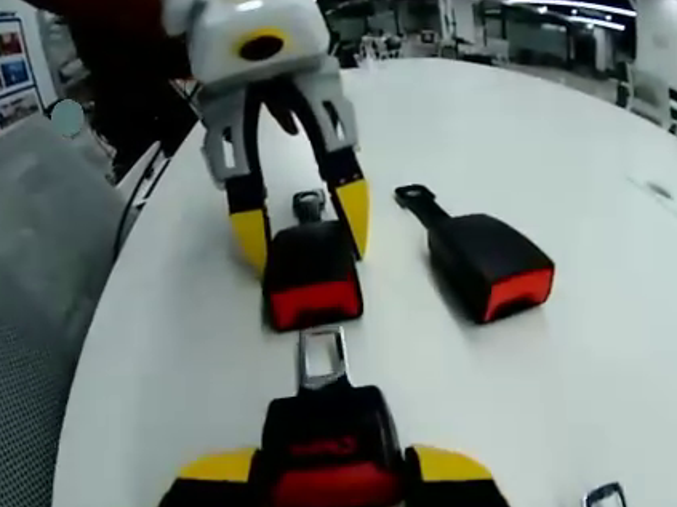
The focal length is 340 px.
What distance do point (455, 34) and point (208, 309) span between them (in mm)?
6028

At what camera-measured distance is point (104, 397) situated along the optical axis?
0.150 meters

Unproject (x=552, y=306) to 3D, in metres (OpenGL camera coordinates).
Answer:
(0.124, -0.026, -0.165)

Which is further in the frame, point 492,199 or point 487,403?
point 492,199

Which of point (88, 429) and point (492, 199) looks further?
point (492, 199)

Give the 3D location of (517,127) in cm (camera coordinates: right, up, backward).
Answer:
(26.8, 19.9, -43.6)

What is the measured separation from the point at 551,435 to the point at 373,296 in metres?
0.120

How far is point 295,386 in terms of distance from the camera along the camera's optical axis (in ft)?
0.486

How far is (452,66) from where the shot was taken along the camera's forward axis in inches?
43.55

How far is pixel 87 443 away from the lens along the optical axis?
0.125m

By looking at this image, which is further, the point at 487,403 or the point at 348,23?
the point at 348,23

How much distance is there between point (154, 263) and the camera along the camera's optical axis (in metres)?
0.255

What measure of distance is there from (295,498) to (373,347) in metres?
0.085

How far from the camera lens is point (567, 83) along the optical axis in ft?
12.928

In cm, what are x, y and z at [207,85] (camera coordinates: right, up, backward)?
(-7.5, 10.2, -17.1)

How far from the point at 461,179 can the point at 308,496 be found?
0.284 meters

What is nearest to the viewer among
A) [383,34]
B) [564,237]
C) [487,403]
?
[487,403]

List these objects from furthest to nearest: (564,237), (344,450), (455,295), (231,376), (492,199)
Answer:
1. (492,199)
2. (564,237)
3. (455,295)
4. (231,376)
5. (344,450)

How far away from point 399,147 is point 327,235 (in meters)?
0.229

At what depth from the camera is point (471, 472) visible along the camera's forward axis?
7.6 cm

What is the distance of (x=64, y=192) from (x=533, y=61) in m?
6.310

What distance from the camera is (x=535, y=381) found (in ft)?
0.428

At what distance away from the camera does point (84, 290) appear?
0.237 metres
